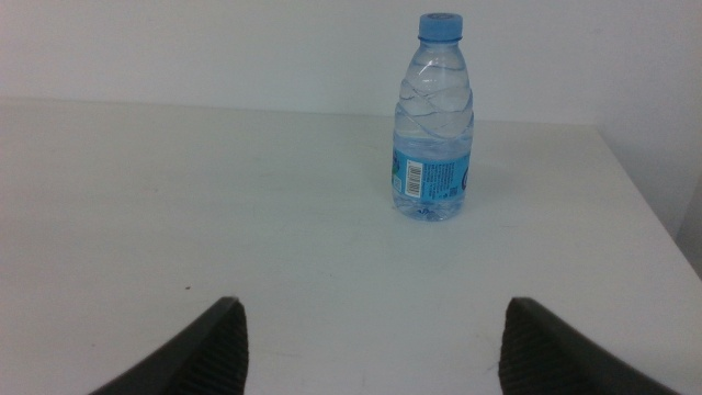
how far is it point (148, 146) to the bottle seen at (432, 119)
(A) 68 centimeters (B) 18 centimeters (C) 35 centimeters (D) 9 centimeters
(C) 35 centimeters
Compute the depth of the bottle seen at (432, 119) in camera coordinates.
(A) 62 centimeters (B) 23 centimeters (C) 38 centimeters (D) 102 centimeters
(C) 38 centimeters
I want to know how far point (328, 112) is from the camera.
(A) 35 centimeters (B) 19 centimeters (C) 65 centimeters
(C) 65 centimeters
